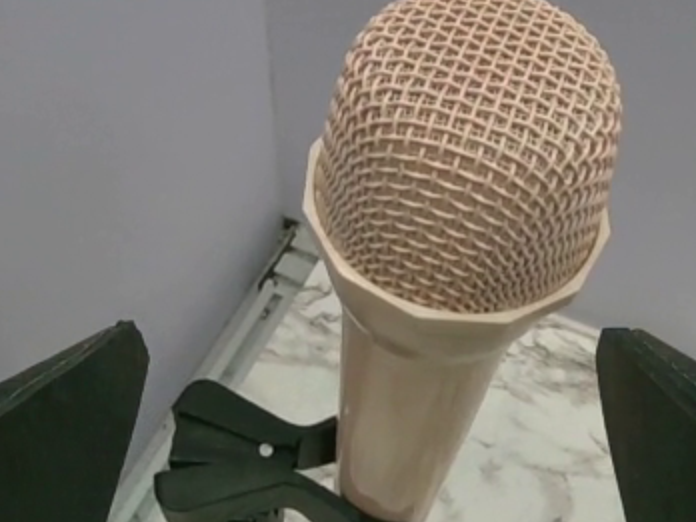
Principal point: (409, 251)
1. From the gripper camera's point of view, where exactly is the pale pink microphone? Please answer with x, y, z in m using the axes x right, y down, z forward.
(0.007, -0.012, 0.101)
